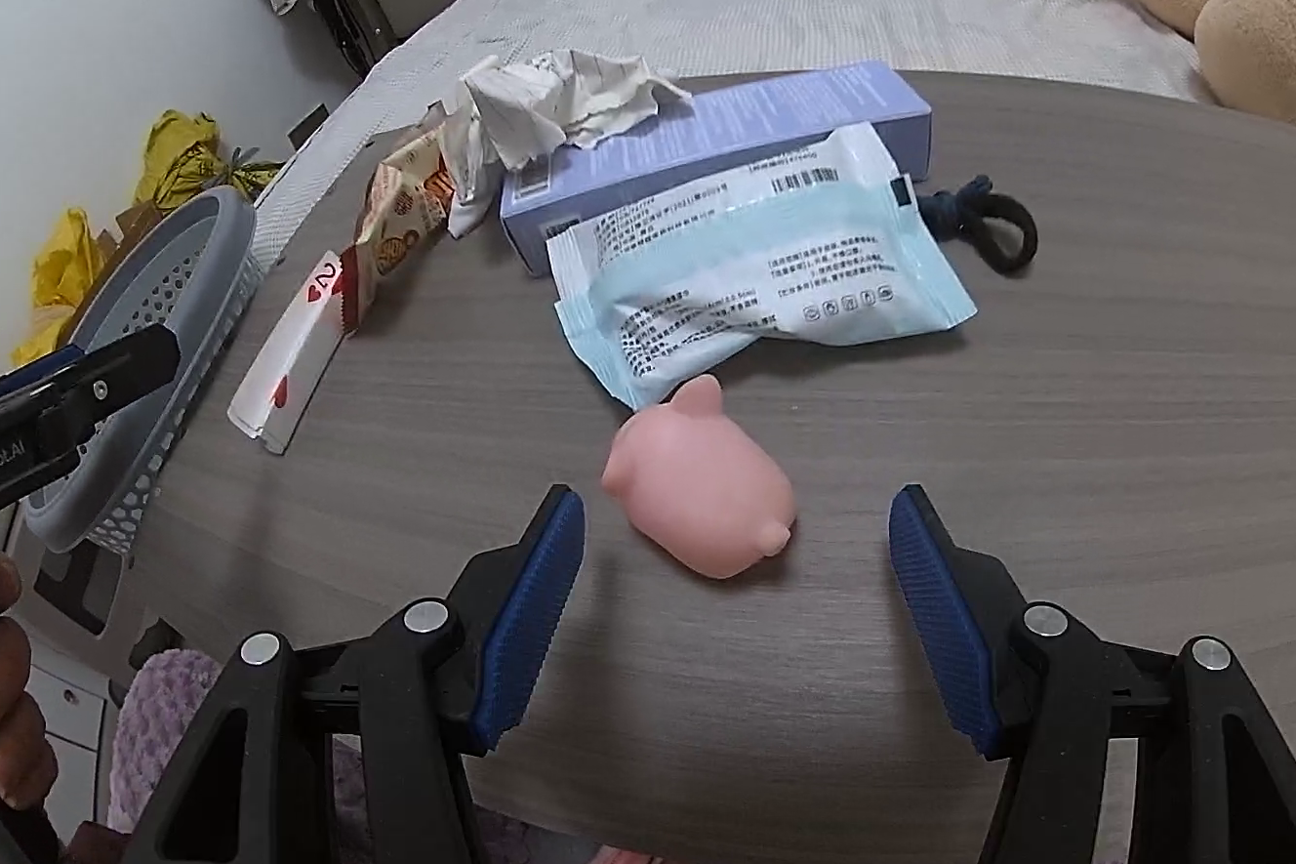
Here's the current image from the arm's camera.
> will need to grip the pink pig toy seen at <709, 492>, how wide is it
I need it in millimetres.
33 millimetres
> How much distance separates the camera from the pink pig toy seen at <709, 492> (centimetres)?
12.2 centimetres
